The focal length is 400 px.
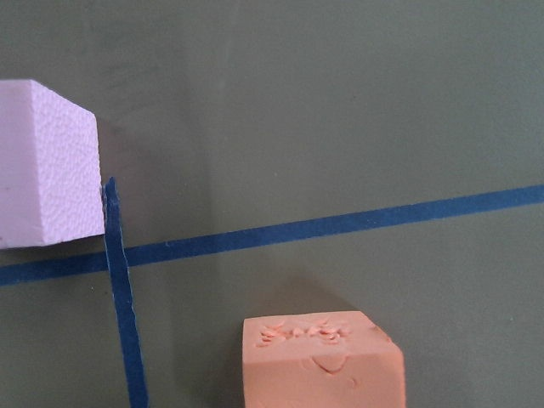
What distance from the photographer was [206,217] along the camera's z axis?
0.20m

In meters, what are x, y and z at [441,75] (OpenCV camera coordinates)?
(0.091, -0.071, 0.213)

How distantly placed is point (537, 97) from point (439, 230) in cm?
9.2

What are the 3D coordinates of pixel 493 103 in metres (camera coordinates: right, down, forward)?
(0.120, -0.056, 0.215)

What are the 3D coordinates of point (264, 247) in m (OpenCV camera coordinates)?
(-0.004, 0.022, 0.207)

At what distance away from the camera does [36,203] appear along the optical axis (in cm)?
14.1

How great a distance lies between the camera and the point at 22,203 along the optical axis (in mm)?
141

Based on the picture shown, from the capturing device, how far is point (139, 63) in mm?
202

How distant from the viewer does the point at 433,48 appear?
21.2cm

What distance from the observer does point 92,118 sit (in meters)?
0.20

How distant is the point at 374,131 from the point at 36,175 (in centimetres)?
15.8

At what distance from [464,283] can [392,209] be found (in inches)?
2.24

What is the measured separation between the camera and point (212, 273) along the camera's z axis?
205 millimetres

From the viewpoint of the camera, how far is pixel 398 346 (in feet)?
0.69

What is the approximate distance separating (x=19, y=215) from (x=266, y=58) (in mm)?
136

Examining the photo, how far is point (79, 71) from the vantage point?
0.656 feet

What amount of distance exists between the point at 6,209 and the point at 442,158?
0.20m

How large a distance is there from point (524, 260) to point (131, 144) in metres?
0.22
